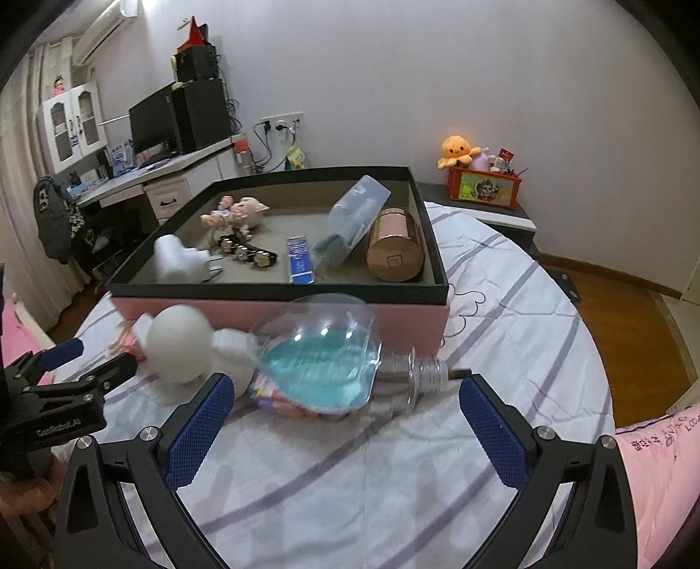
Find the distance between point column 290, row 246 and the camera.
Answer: The depth is 246 mm.
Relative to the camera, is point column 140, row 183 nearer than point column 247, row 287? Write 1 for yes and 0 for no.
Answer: 0
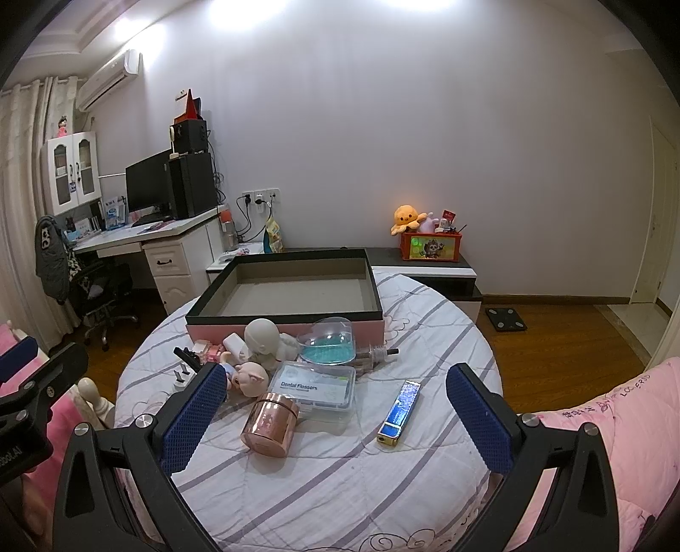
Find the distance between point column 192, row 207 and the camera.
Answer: The depth is 1268 mm.
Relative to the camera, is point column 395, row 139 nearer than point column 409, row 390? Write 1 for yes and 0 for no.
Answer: 0
